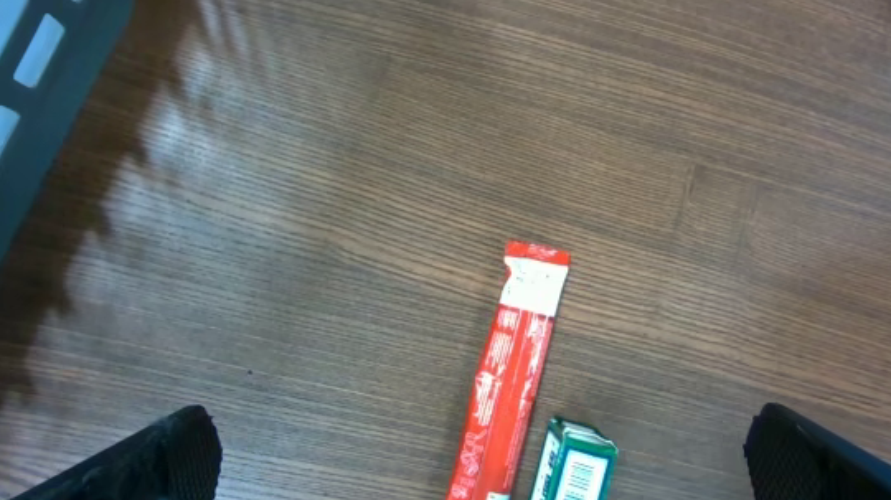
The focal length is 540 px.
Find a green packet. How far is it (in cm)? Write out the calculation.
Pixel: (578, 456)
Edges: (537, 478), (606, 495)
Size in pixels = sqrt((606 - 537)**2 + (495 - 478)**2) = 71 px
Real size ~ 3.0 cm
Distance = focal length * real size / size in pixels = 540 * 3.0 / 71 = 22.8 cm
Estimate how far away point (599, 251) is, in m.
0.268
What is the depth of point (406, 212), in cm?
25.7
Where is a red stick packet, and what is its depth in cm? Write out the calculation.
Pixel: (538, 263)
Edges: (474, 390), (532, 404)
Size in pixels = sqrt((532 - 474)**2 + (404 - 390)**2) = 60 px
Real size ~ 2.8 cm
Distance = focal length * real size / size in pixels = 540 * 2.8 / 60 = 25.2 cm
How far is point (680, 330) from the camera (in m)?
0.270
